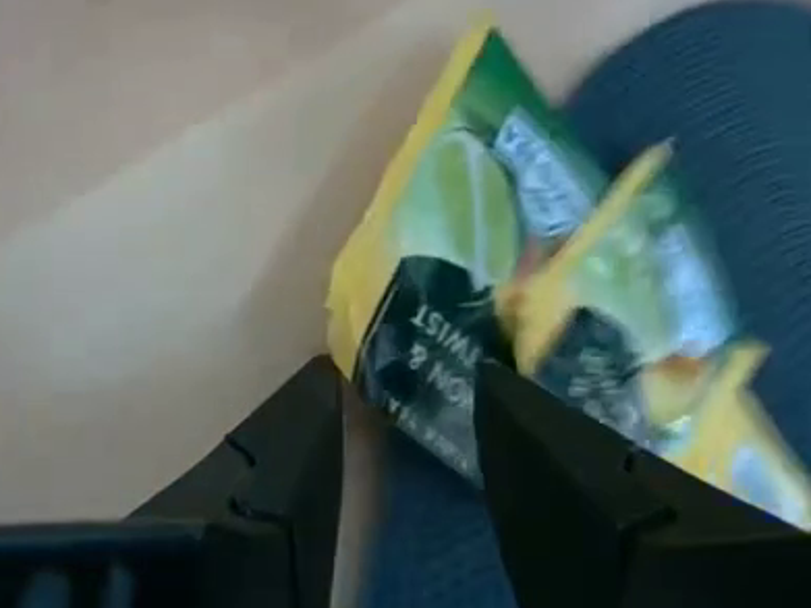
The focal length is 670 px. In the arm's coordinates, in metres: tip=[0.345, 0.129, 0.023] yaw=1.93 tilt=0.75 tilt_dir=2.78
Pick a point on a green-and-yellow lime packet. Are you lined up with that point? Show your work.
Green-and-yellow lime packet: at (453, 250)
Where the gripper would land if lowered vertically: (417, 388)
Gap right in the image ≈ 0.007 m
Gap up in the image ≈ 0.024 m
Image right, in the arm's axes = (cos(yaw), sin(yaw)) = (cos(1.93), sin(1.93)) = (-0.352, 0.936)
Image up, in the arm's axes = (-sin(yaw), cos(yaw)) = (-0.936, -0.352)
Move = gap right * image right + gap up * image up = 0.007 * (-0.352, 0.936) + 0.024 * (-0.936, -0.352) = (-0.025, -0.002) m
Target = tip + move = (0.345, 0.129) + (-0.025, -0.002) = (0.320, 0.127) m
Distance to move = sqrt((-0.025)^2 + (-0.002)^2) = 0.025 m
Lined up (within 0.02 m)? 0.025 >= 0.02, so no
